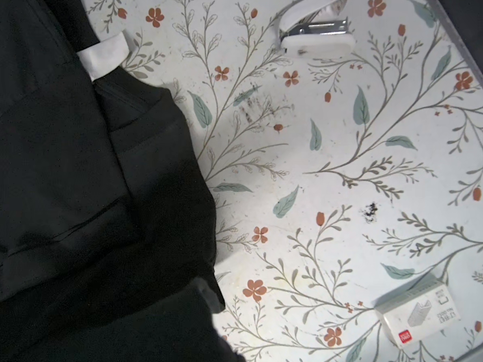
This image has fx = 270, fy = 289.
Getting the white neck label to the white stapler means moving it which way on screen, right or left?
A) right B) left
Answer: A)
In camera terms, the target is the folded cloth located at (22,229): what left/right, up/down and forward/back move should the white stapler located at (317,36) make to get there?
A) 25 centimeters to the left, 15 centimeters down and 2 centimeters forward B) 25 centimeters to the right, 15 centimeters up and 2 centimeters forward C) 25 centimeters to the left, 15 centimeters up and 2 centimeters forward D) 25 centimeters to the right, 15 centimeters down and 2 centimeters forward
Answer: A)
Ignoring horizontal offset, is the small white box located at (418,314) down or up from the white stapler in the frame?
A) down B) up
Answer: A)
Which way does the folded cloth located at (22,229) have to go in the picture to reach the white neck label? Up or down?
A) down B) up
Answer: B)
Direction check: does moving the small white box located at (418,314) to the white stapler mean going left or right in the image?
A) right B) left
Answer: B)
